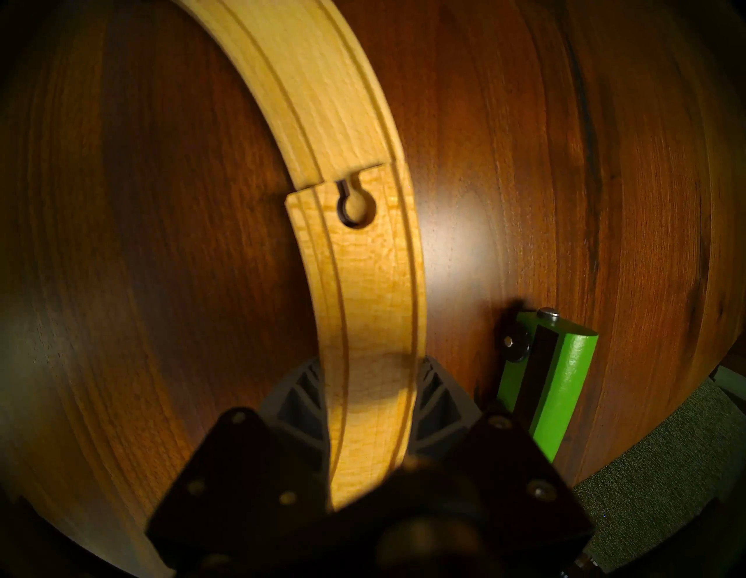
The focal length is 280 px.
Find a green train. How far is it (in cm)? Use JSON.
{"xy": [565, 384], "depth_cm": 10.8}
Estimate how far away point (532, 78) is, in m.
0.114
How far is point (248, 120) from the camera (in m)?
0.095
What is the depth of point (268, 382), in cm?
11.8
